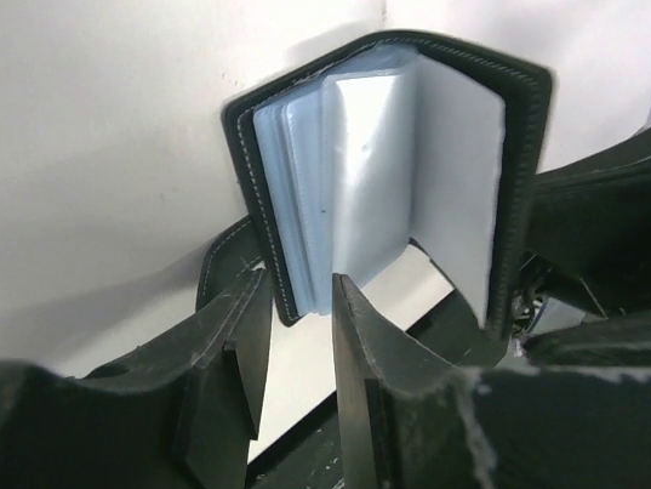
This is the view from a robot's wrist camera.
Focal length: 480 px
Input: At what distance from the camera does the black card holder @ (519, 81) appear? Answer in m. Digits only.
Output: 0.133
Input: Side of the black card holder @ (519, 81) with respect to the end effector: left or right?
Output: right
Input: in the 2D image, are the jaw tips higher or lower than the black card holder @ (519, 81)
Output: lower
